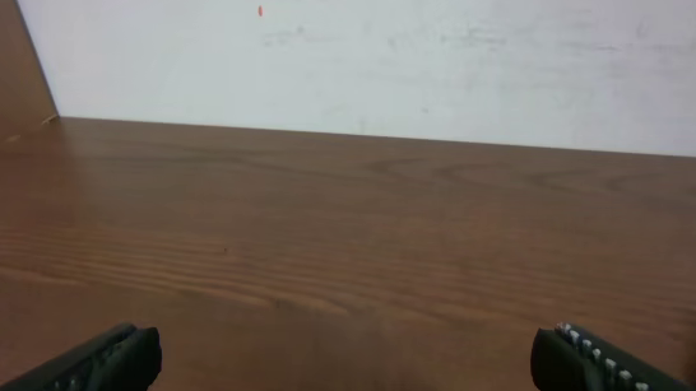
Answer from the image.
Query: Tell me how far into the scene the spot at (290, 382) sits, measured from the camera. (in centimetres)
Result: 26.7 centimeters
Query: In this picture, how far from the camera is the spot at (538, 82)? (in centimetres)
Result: 54.7 centimeters
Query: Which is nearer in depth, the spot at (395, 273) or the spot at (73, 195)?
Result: the spot at (395, 273)
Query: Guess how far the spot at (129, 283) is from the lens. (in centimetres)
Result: 34.1 centimeters
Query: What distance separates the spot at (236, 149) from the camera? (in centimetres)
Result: 56.3 centimeters
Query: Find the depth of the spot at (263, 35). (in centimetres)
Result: 55.4 centimeters
